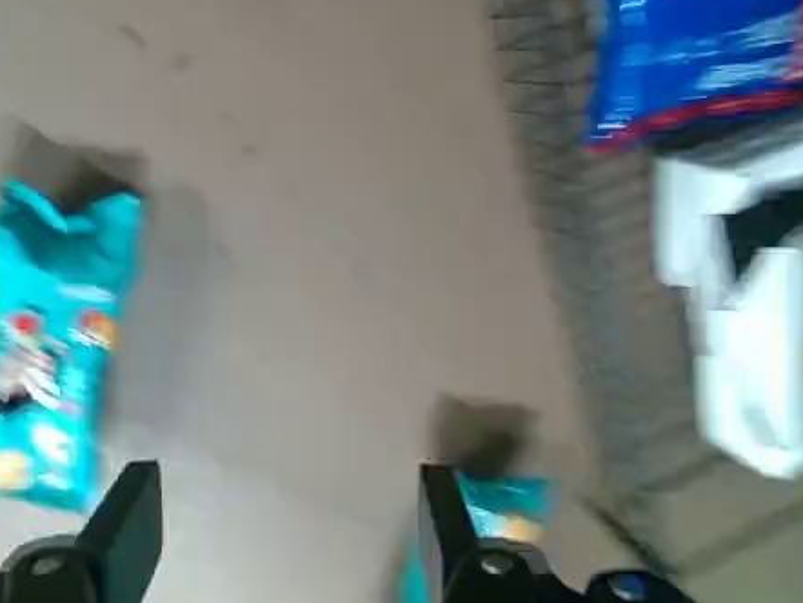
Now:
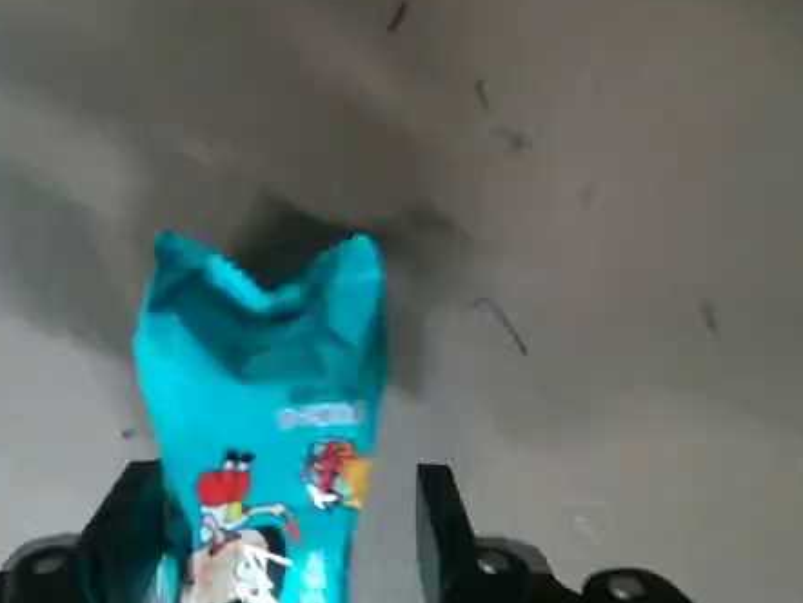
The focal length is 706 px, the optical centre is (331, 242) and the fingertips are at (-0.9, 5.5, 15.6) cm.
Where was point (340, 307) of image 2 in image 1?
[110, 236]
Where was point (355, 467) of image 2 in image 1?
[107, 325]
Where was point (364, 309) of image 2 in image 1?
[126, 240]
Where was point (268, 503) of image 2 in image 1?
[54, 339]
